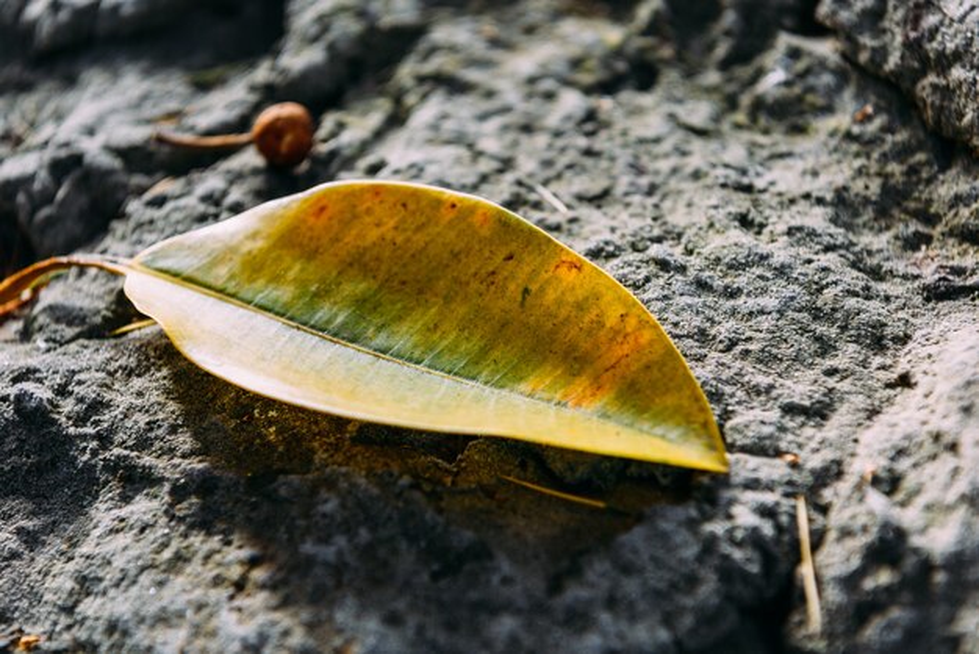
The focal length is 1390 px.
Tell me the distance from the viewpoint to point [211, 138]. Roughly 23.7 cm
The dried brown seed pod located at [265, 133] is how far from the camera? Roughly 22.8 cm
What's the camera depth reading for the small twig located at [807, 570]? Roughly 16.1 cm
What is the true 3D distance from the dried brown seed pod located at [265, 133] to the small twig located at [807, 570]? Roughly 11.6 cm
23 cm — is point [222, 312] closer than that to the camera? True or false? True
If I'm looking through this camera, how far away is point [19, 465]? Roughly 18.4 cm
